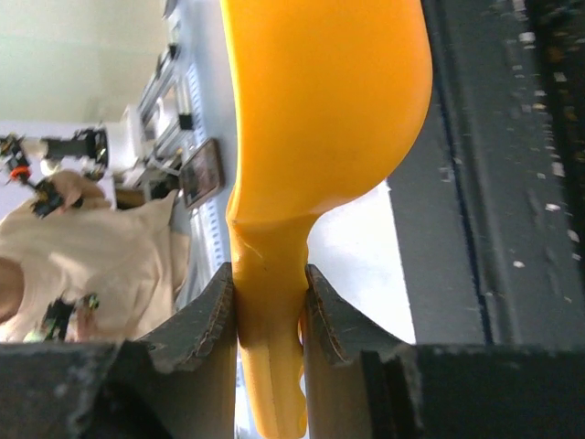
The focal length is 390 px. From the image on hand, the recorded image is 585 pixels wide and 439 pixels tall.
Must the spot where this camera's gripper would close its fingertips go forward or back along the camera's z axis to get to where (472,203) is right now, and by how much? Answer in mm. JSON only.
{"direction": "forward", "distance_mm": 110}

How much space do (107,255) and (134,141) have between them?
0.928ft

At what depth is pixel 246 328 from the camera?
0.120 m

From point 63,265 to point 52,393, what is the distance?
1011 mm

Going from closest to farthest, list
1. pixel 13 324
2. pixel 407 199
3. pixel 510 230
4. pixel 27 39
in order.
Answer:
pixel 510 230
pixel 407 199
pixel 13 324
pixel 27 39

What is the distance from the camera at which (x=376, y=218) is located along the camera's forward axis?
0.329 m

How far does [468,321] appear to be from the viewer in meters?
0.269

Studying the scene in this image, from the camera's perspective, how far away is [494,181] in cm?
24.7

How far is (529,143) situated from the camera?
228 millimetres

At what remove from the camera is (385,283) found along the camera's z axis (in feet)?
1.078

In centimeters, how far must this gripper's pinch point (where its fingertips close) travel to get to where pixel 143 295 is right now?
89.2

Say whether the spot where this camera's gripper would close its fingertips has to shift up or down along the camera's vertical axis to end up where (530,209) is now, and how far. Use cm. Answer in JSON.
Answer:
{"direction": "up", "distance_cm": 2.3}

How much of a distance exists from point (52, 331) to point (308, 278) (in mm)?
977

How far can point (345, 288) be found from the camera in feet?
1.218

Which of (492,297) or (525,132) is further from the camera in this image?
(492,297)

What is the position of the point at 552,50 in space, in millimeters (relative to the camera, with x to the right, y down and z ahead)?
(142, -92, 220)

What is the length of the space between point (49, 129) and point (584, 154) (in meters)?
1.937

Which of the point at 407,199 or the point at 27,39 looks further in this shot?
the point at 27,39

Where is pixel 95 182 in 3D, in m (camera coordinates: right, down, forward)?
(-0.489, -0.092, 0.949)

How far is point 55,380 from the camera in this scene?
0.102 feet

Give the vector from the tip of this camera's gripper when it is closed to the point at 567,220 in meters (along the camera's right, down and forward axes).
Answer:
(0.155, -0.017, 0.068)

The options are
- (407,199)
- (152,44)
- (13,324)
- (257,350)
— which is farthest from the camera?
(152,44)

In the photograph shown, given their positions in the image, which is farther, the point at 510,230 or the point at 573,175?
the point at 510,230

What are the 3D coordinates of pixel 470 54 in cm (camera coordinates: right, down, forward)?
(11.1, -10.4, 25.0)

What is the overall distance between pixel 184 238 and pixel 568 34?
83.0 cm

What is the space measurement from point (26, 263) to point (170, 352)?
40.24 inches

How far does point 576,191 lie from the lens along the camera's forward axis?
0.705 ft
